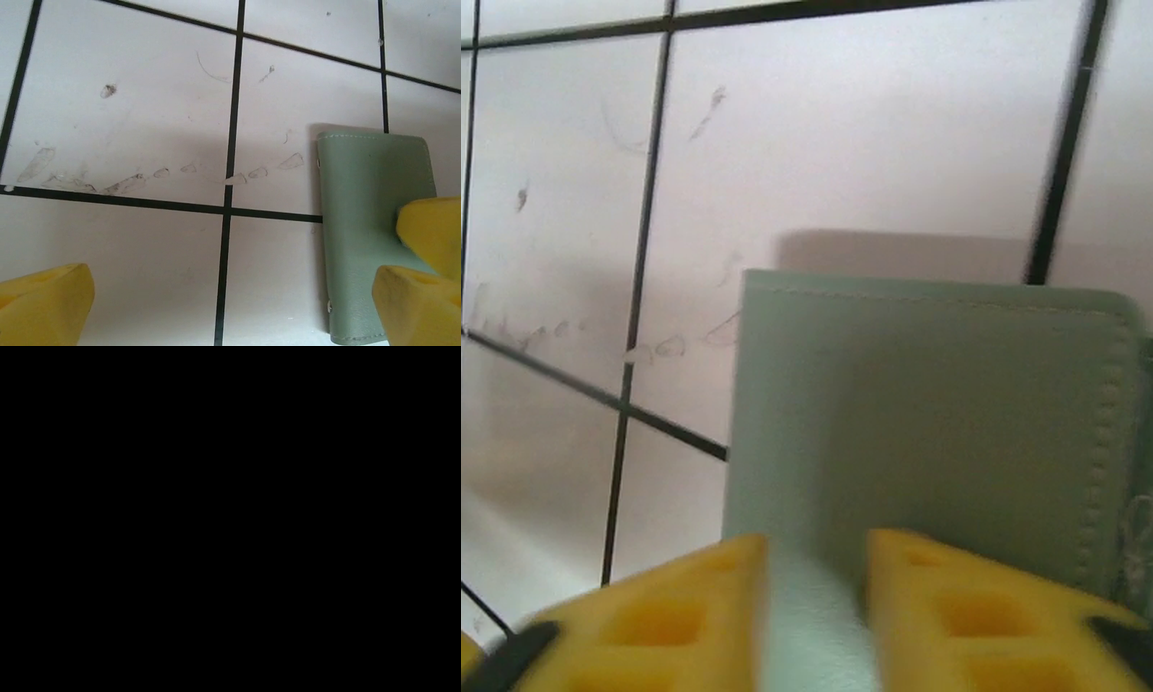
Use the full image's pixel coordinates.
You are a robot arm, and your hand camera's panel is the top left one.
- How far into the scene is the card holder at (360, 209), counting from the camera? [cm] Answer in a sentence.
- Measured from the camera, the card holder at (360, 209) is 14.2 centimetres away.
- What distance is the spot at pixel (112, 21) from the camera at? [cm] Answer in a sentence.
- The estimated depth of the spot at pixel (112, 21) from the camera is 14.2 centimetres.
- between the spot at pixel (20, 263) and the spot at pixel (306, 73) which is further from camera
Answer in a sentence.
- Of the spot at pixel (20, 263) and the spot at pixel (306, 73), the one with the larger depth is the spot at pixel (306, 73).
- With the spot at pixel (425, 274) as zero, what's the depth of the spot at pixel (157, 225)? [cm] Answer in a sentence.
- Subtracting the depth of the spot at pixel (425, 274) from that of the spot at pixel (157, 225) gives 4.7 centimetres.
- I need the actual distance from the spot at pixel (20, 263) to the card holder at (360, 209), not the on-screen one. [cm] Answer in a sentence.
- The vector from the spot at pixel (20, 263) to the card holder at (360, 209) has a length of 15.2 centimetres.
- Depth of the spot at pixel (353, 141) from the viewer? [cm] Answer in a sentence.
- Relative to the camera, the spot at pixel (353, 141) sits at a depth of 14.8 centimetres.
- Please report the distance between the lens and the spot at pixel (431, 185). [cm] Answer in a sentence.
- The estimated depth of the spot at pixel (431, 185) from the camera is 15.8 centimetres.
